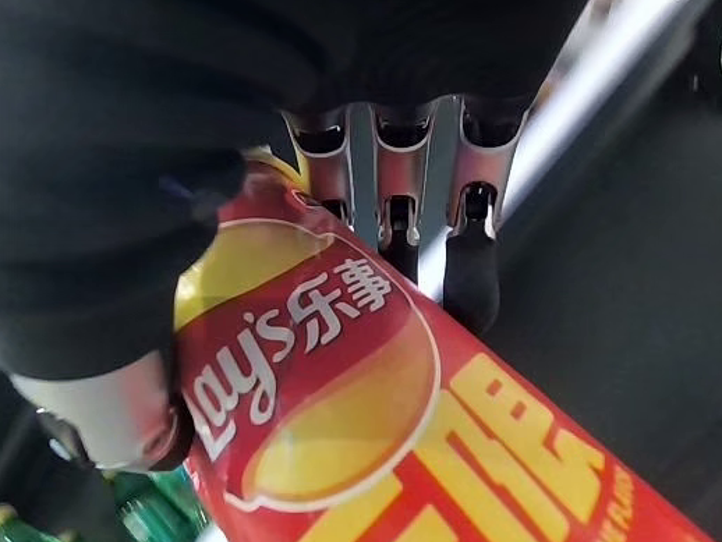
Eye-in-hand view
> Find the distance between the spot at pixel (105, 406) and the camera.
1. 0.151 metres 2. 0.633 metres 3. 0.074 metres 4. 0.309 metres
3.
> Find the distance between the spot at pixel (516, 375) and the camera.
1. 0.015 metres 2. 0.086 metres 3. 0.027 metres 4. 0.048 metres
2.
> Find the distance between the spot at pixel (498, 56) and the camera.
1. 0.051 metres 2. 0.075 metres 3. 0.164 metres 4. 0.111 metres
2.
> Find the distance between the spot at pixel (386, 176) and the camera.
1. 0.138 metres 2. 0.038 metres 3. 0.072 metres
1.
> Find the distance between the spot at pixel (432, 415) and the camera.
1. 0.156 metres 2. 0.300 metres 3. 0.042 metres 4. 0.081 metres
4.
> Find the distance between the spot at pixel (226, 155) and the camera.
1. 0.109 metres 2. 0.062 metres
2.
